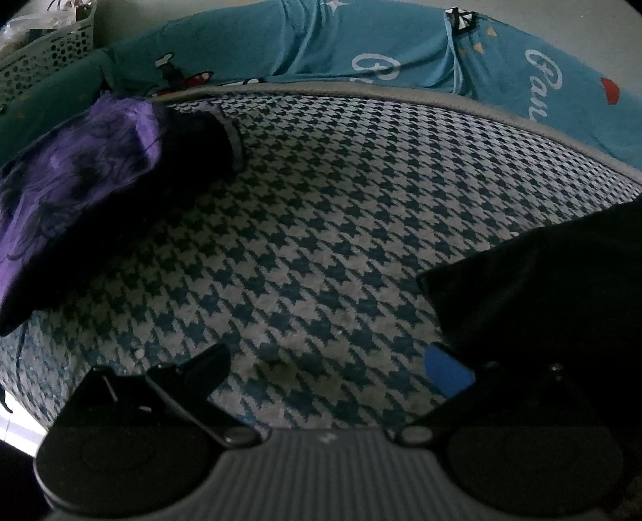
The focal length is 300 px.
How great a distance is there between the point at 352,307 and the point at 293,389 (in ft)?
0.20

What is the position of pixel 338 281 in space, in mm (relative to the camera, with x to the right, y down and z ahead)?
(6, 5, 192)

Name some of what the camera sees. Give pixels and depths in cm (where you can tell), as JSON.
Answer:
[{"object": "teal printed bedsheet", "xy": [381, 48], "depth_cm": 36.3}, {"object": "perforated white basket", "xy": [44, 52]}]

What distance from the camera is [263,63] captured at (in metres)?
0.40

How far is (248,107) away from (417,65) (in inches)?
10.57

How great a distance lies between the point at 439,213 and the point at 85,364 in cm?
29.4

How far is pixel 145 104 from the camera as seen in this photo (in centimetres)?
18.8

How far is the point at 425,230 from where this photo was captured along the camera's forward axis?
222 millimetres

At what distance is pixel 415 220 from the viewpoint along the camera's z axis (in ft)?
0.76

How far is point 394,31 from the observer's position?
34.0 cm

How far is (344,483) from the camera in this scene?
0.05 m

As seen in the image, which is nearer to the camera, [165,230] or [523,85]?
[165,230]

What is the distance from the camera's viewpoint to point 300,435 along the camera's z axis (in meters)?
0.06

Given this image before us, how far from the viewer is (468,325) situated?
163 mm

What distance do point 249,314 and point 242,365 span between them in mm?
33

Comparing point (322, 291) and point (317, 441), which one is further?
point (322, 291)

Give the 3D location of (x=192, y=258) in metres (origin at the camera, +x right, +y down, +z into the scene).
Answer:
(-0.099, -0.011, 0.202)

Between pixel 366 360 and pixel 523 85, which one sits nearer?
pixel 366 360
